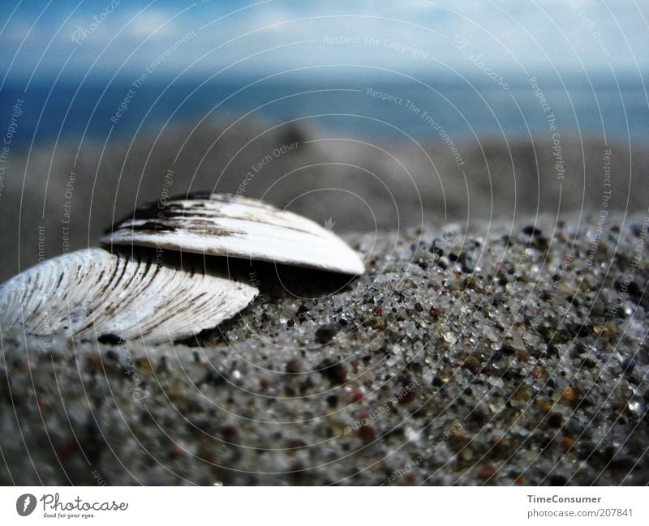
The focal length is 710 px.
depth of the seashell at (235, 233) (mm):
82
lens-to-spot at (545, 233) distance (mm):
92
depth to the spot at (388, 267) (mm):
87
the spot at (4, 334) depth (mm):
73
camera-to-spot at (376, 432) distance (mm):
74
